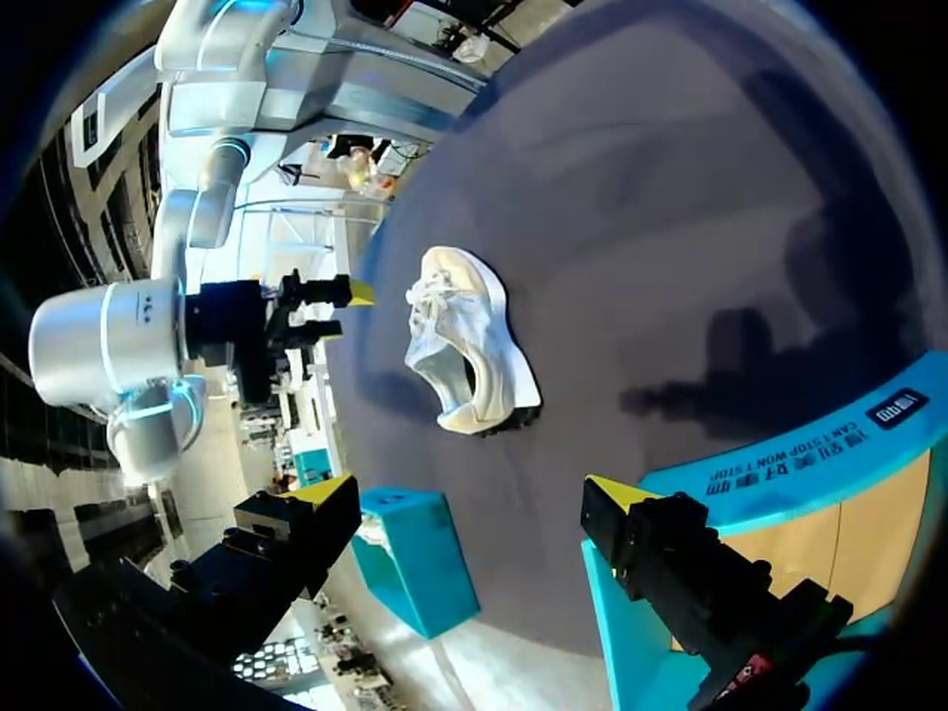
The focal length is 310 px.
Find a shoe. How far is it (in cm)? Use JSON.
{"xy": [462, 348], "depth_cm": 35.3}
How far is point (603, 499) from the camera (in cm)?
8.9
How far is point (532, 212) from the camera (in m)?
0.370
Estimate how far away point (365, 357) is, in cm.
82.8
